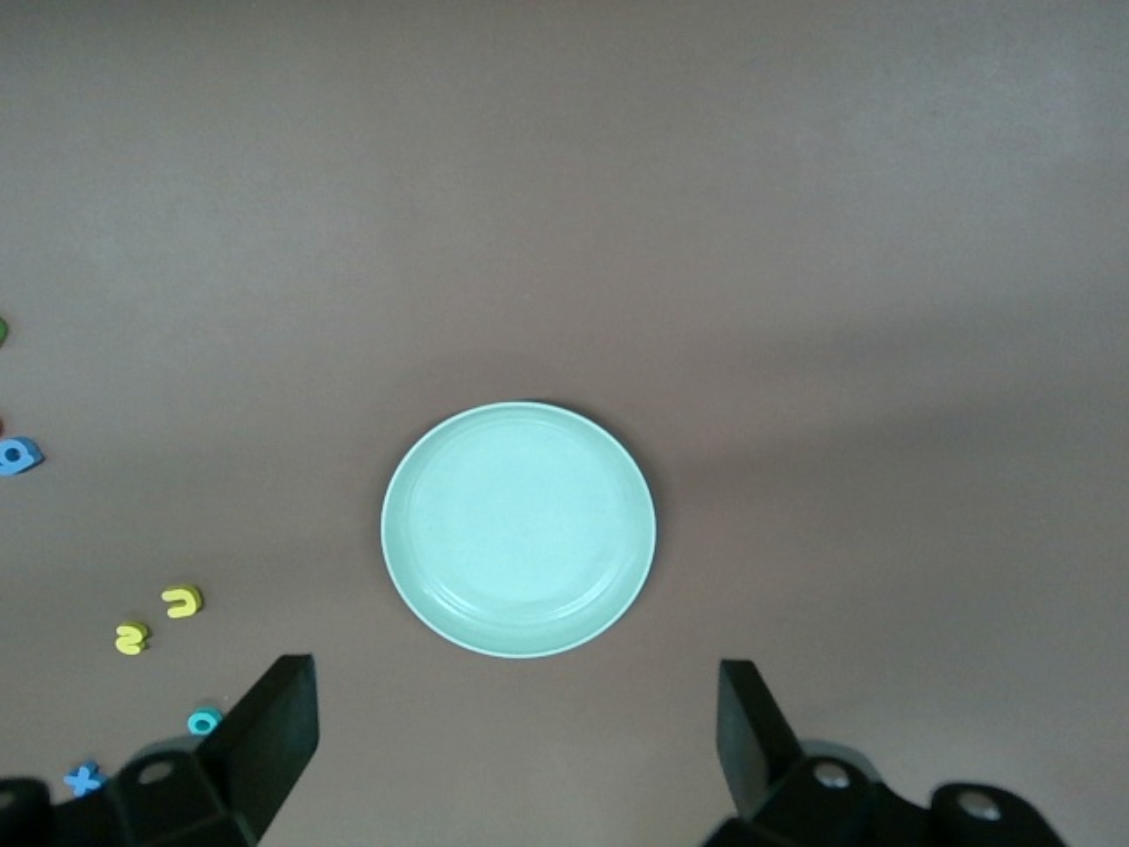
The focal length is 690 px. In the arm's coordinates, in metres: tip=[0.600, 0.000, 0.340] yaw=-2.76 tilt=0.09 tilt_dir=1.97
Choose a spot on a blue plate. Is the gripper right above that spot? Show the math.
Blue plate: pixel (519, 516)
Spot straight below the gripper: (548, 416)
Gap right in the image ≈ -0.023 m
Gap up in the image ≈ -0.078 m
Image right, in the arm's axes = (cos(yaw), sin(yaw)) = (cos(-2.76), sin(-2.76)) = (-0.928, -0.372)
Image up, in the arm's axes = (-sin(yaw), cos(yaw)) = (0.372, -0.928)
Move = gap right · image right + gap up · image up = -0.023 · (-0.928, -0.372) + (-0.078) · (0.372, -0.928) = (-0.008, 0.081) m
Goal = tip + move = (0.600, 0.000) + (-0.008, 0.081) = (0.592, 0.081) m
Length of the move = √((-0.008)² + 0.081²) = 0.081 m
Lined up (within 0.02 m)? 0.081 ≥ 0.02, so no
